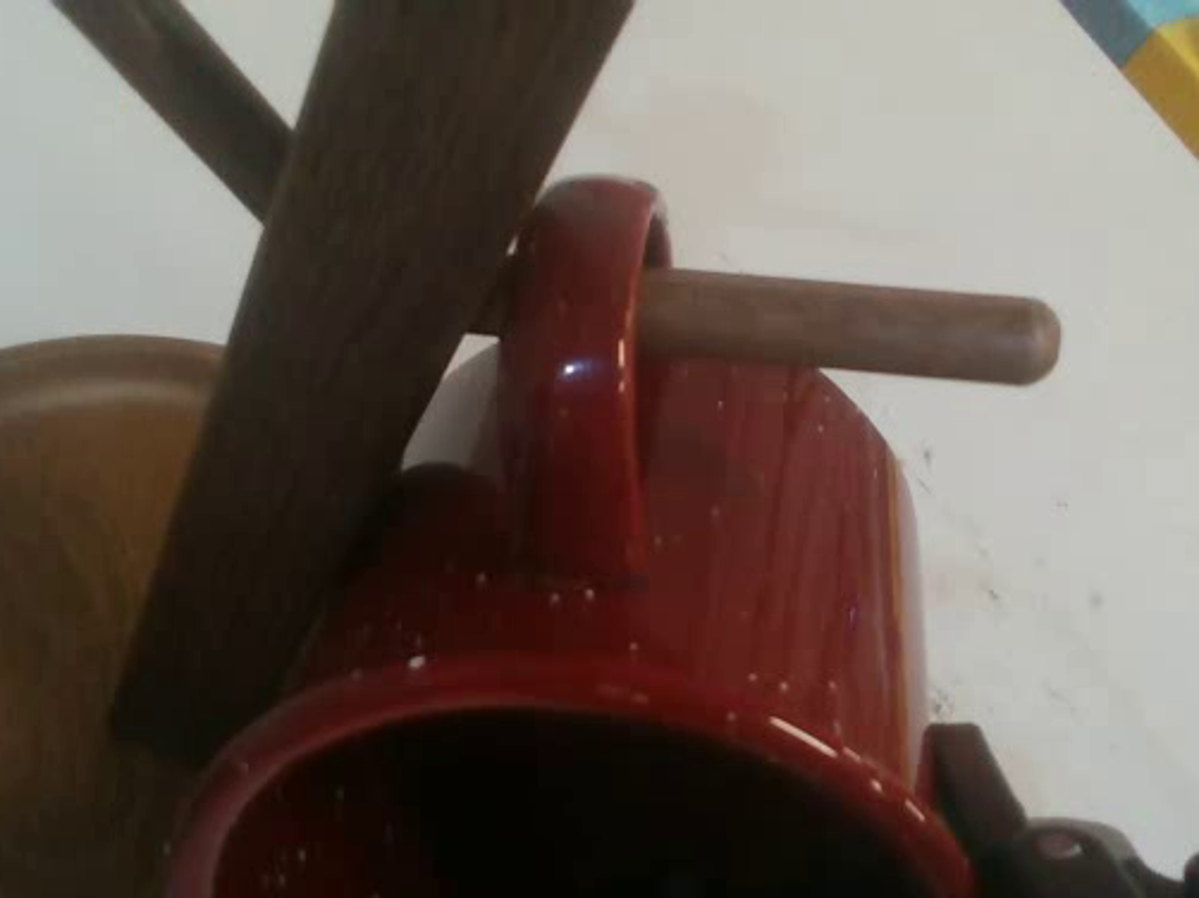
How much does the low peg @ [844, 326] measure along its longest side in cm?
5

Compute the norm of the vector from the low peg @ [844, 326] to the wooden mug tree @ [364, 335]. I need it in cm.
5

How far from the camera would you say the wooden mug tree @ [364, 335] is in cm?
16

